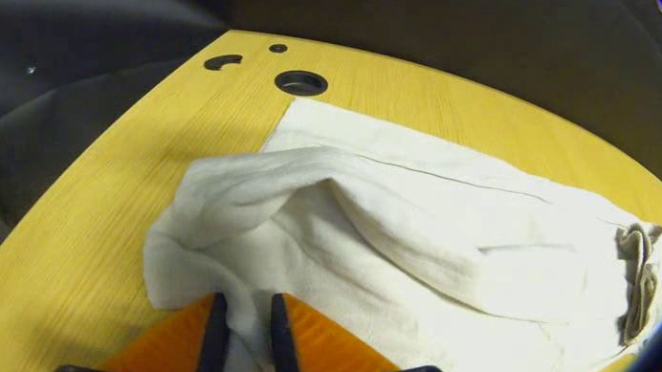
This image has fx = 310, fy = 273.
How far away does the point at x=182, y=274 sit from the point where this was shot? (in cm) 12.9
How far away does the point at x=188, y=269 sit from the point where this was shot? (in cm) 13.1
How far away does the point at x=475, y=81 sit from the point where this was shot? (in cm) 34.8
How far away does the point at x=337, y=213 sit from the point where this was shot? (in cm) 15.5
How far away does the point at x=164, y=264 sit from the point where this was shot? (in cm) 12.9
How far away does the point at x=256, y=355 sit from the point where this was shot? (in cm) 10.6
